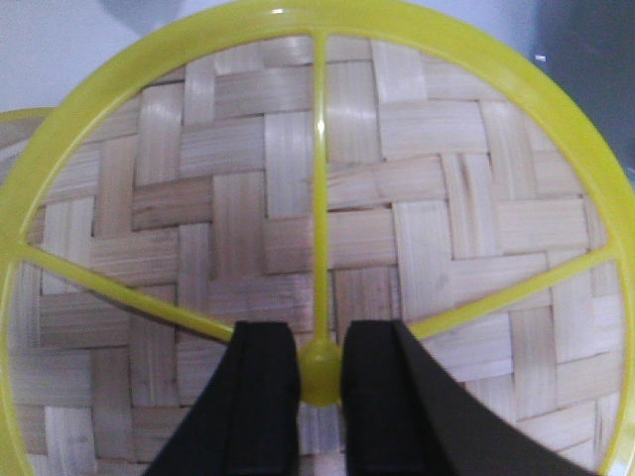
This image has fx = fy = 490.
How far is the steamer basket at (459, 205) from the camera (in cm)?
15.5
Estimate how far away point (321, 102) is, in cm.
15.3
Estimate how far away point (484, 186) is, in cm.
15.3
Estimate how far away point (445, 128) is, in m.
0.16
